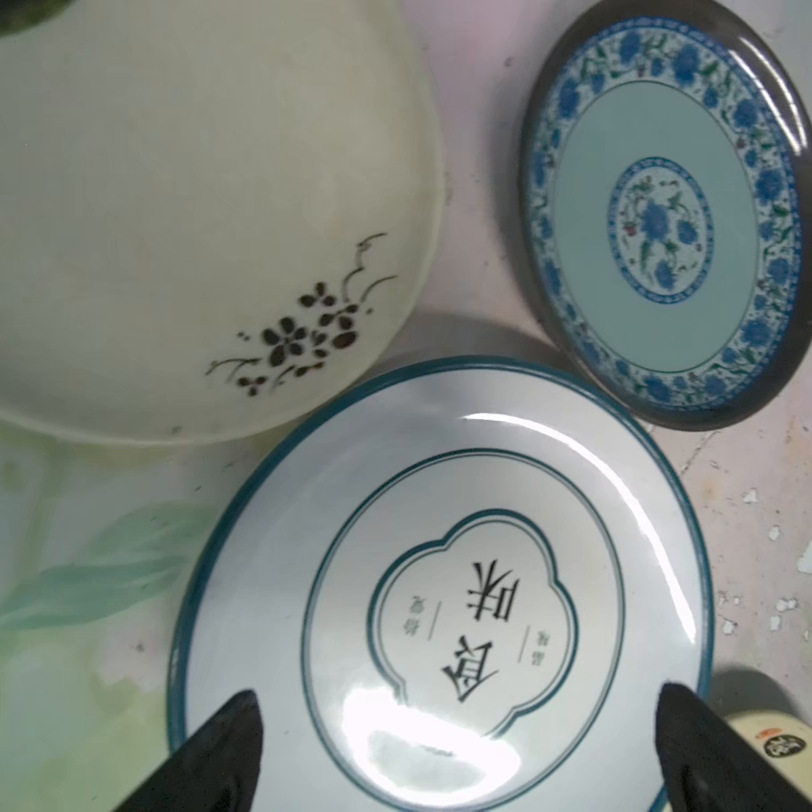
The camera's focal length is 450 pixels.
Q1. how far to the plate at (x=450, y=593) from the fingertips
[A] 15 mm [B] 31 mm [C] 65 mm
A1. [C]

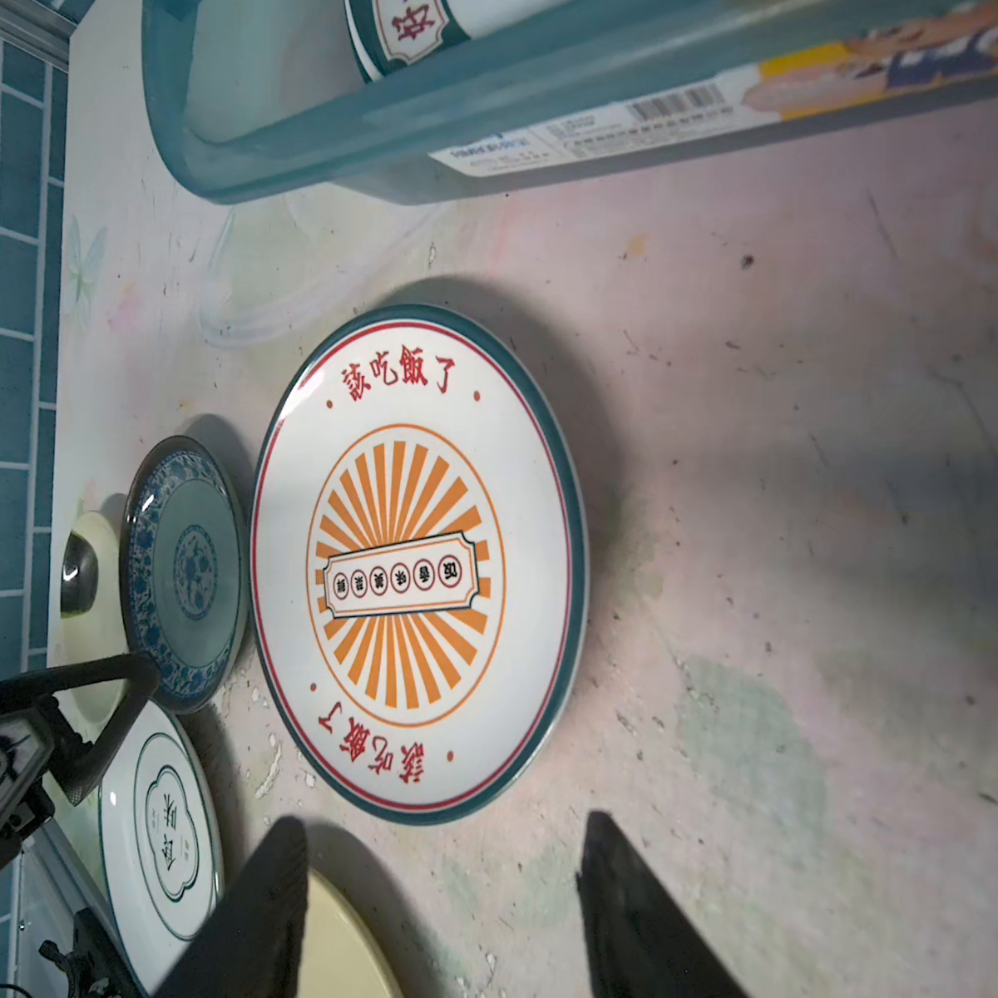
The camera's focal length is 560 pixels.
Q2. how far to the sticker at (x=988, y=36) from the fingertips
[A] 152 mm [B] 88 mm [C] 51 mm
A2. [A]

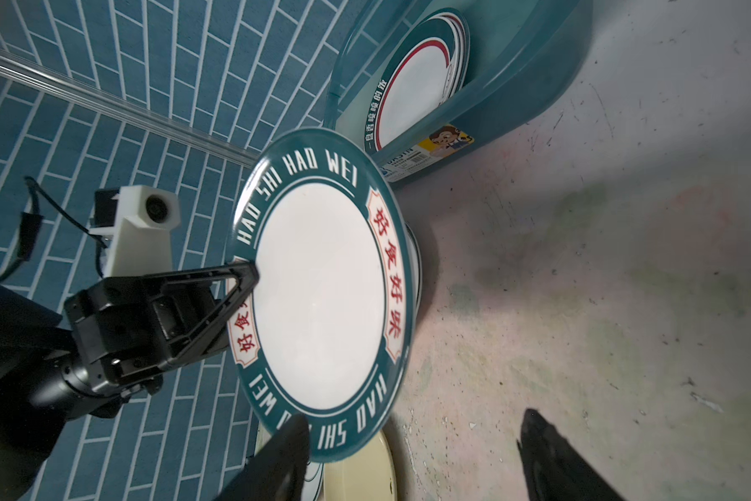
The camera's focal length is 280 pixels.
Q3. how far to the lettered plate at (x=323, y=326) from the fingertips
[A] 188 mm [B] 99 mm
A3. [B]

